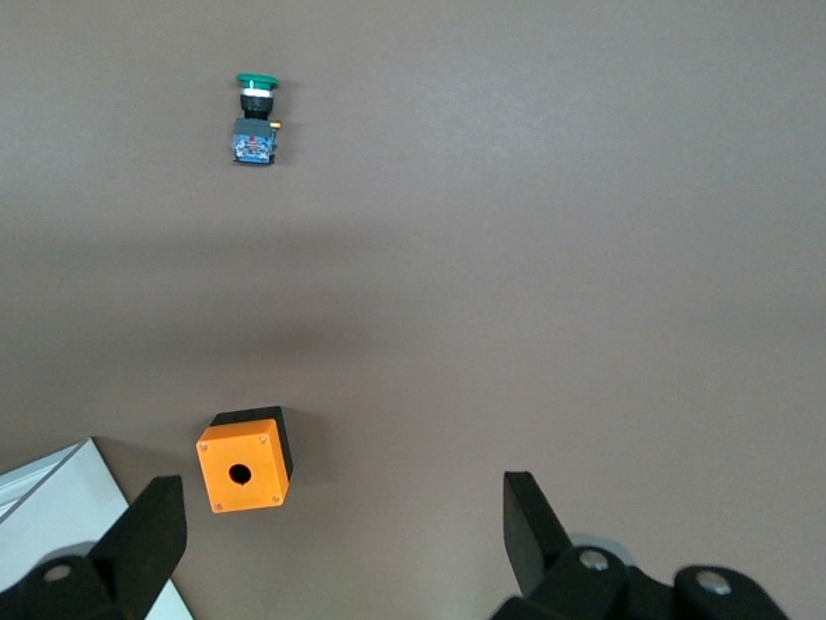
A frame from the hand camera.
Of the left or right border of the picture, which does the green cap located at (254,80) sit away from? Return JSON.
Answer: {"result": "right"}
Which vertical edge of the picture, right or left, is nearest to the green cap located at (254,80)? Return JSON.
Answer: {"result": "left"}
